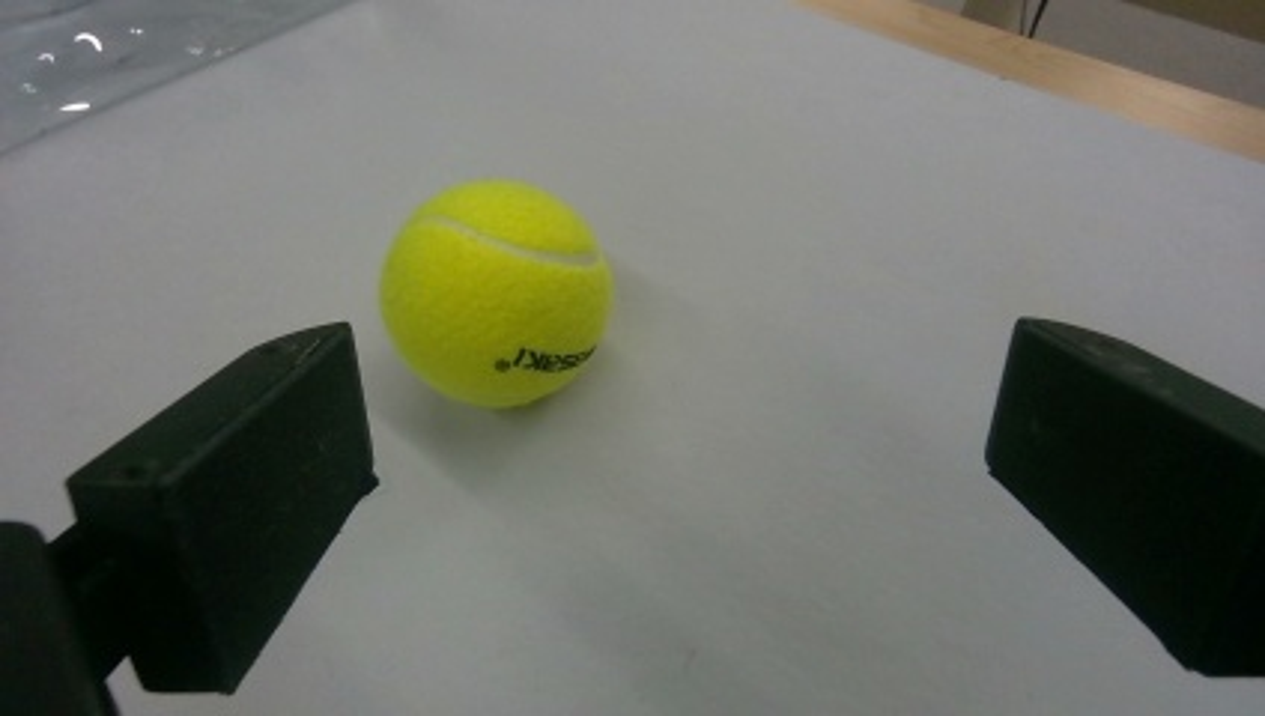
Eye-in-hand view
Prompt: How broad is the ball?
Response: ~6.4 centimeters

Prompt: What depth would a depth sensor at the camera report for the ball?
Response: ~16.6 centimeters

